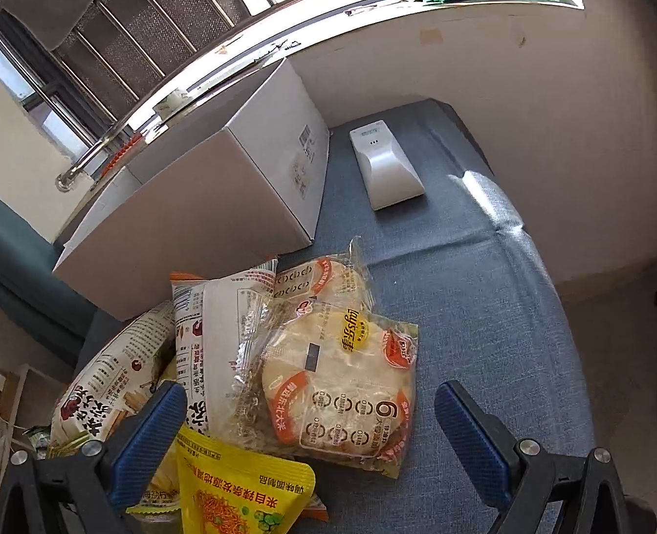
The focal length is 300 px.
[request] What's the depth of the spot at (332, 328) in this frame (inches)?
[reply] About 5.7 inches from the camera.
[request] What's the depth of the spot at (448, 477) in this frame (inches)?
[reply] About 4.2 inches from the camera.
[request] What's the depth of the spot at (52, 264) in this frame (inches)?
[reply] About 19.8 inches from the camera.
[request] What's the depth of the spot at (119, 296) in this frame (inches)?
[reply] About 10.8 inches from the camera.
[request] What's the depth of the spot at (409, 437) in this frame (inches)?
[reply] About 4.9 inches from the camera.
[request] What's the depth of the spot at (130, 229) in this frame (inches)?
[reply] About 8.1 inches from the camera.
